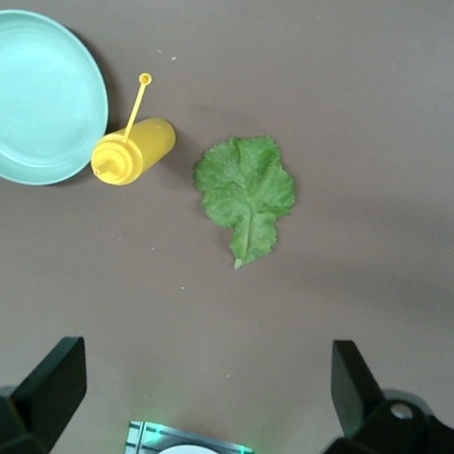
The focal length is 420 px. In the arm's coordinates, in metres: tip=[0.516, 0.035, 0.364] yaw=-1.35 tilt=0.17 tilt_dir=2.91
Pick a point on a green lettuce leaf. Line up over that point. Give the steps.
Green lettuce leaf: pixel (241, 178)
Going straight down, the gripper lands at: (250, 168)
Gap right in the picture ≈ -0.010 m
Gap up in the picture ≈ -0.013 m
Picture right, in the arm's axes = (cos(yaw), sin(yaw)) = (cos(-1.35), sin(-1.35)) = (0.219, -0.976)
Picture up, in the arm's axes = (-sin(yaw), cos(yaw)) = (0.976, 0.219)
Move = gap right × picture right + gap up × picture up = -0.010 × (0.219, -0.976) + (-0.013) × (0.976, 0.219) = (-0.015, 0.007) m
Target = tip + move = (0.516, 0.035) + (-0.015, 0.007) = (0.501, 0.042) m
Distance to move = √((-0.015)² + 0.007²) = 0.017 m
Lined up already (within 0.02 m)? 0.017 < 0.02, so yes
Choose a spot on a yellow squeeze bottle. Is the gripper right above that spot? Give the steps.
Yellow squeeze bottle: pixel (124, 153)
Going straight down, the gripper lands at: (250, 168)
Gap right in the picture ≈ -0.102 m
Gap up in the picture ≈ 0.041 m
Picture right, in the arm's axes = (cos(yaw), sin(yaw)) = (cos(-1.35), sin(-1.35)) = (0.219, -0.976)
Picture up, in the arm's axes = (-sin(yaw), cos(yaw)) = (0.976, 0.219)
Move = gap right × picture right + gap up × picture up = -0.102 × (0.219, -0.976) + 0.041 × (0.976, 0.219) = (0.018, 0.109) m
Target = tip + move = (0.516, 0.035) + (0.018, 0.109) = (0.534, 0.144) m
Distance to move = √(0.018² + 0.109²) = 0.110 m
Lined up (within 0.02 m)? 0.110 ≥ 0.02, so no
